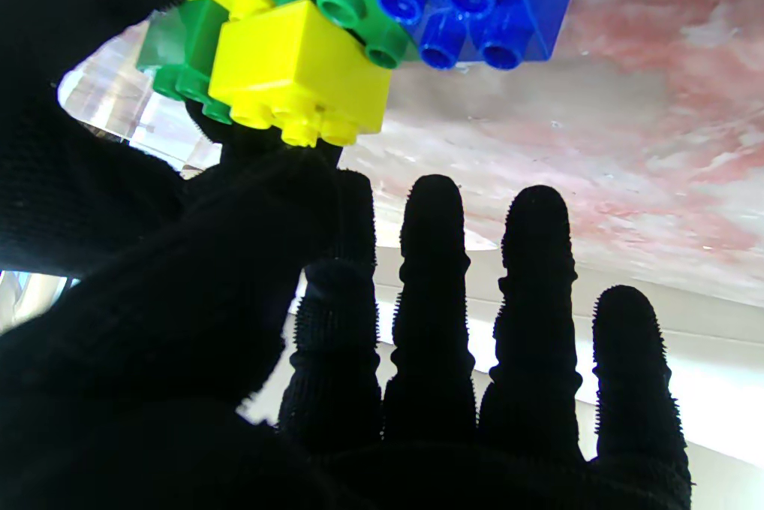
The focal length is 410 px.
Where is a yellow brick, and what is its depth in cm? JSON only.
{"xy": [298, 80], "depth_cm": 9.2}
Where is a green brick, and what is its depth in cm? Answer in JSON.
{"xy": [178, 50], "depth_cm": 10.9}
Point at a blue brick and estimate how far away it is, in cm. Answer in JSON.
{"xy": [478, 15], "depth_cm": 7.8}
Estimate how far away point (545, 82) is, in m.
0.135
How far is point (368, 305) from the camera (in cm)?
13.8
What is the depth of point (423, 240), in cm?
13.8
